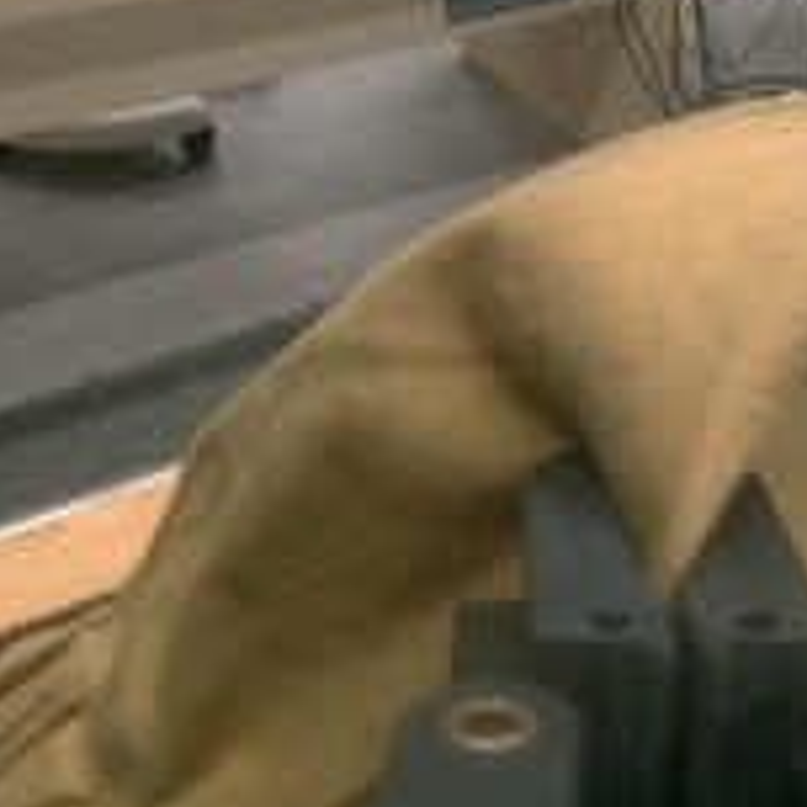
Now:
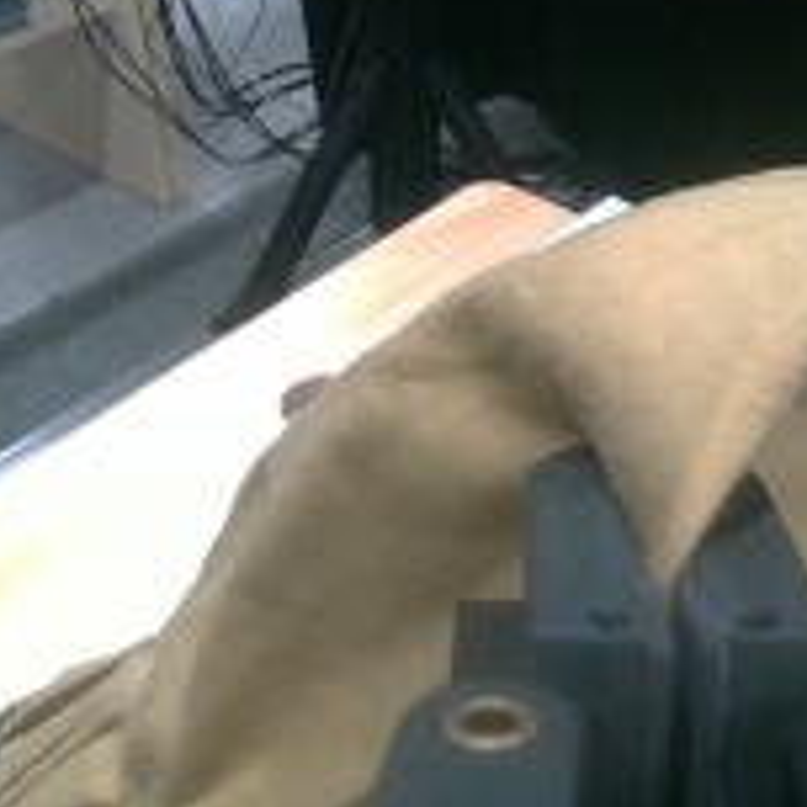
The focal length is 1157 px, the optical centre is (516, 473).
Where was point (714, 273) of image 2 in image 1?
moved
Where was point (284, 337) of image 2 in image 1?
out of view
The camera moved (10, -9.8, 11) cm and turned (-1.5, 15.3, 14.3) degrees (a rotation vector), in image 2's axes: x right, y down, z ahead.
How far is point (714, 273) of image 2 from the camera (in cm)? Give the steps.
In image 1: it moved, so can't triangulate
Depth by eye ≈ 10.9 cm
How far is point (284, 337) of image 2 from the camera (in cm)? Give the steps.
In image 1: out of view, so can't triangulate
Depth by eye ≈ 67.3 cm
